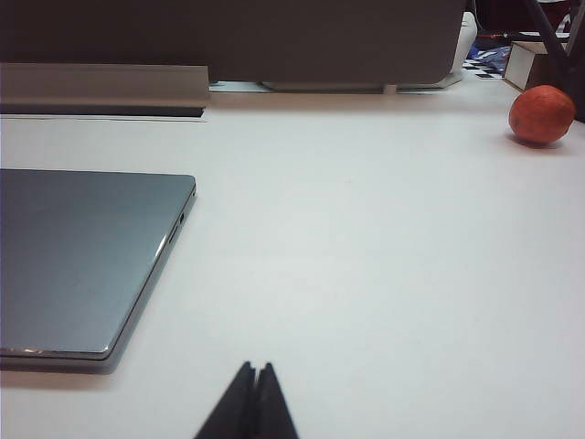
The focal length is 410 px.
Can you measure the small round orange-red fruit at (541, 115) to point (481, 332), in cm? A rough figure will do. Write numbers in words.
thirty-eight centimetres
If I'm looking through this camera, how far away is the small round orange-red fruit at (541, 115), in cm? A rough figure will do. Write numbers in words.
fifty-four centimetres
Given point (182, 353) and point (143, 165), return the one closer to the camera.
point (182, 353)
Range to point (267, 332), in cm? A rough figure will do. Write numbers in words.
twenty-eight centimetres
Between point (481, 332) and point (536, 80), which is at greater depth?
point (536, 80)
Tell me the distance between point (182, 353) and point (267, 332). [cm] A rough figure will do. Write numbers in words.
six centimetres
Quick check: how far is point (536, 80) from point (65, 372), in cm? A rough figure will do. Write numbers in words.
eighty-four centimetres
How far into the scene is point (65, 372), counting from the camera, in cm? A rough figure will do. Write numbers in words.
twenty-five centimetres
